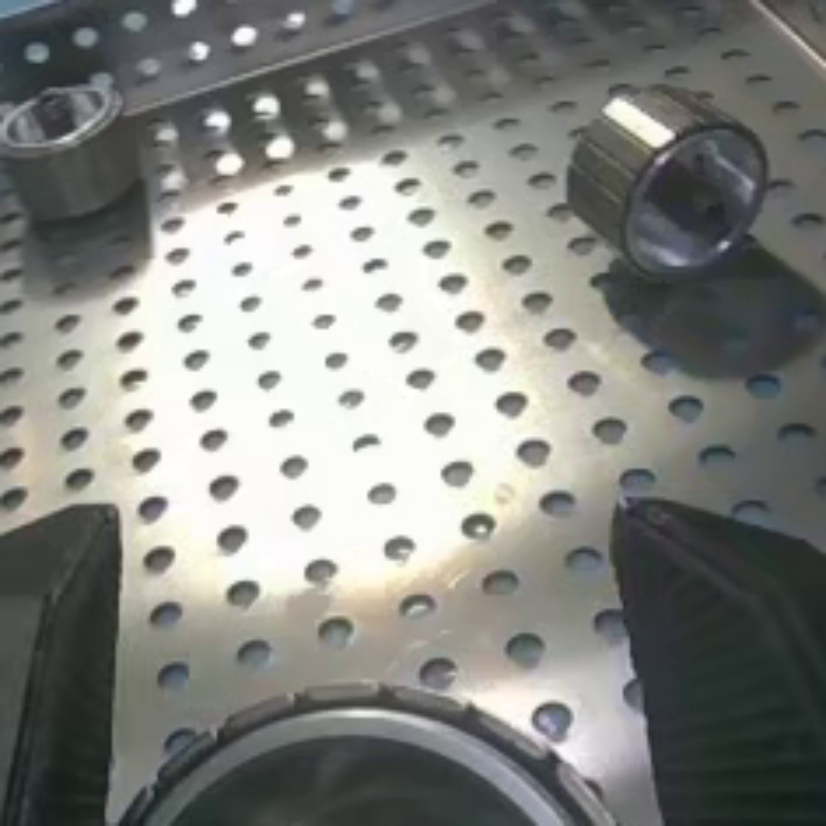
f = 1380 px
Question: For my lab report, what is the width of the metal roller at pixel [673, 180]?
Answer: ~0.039 m

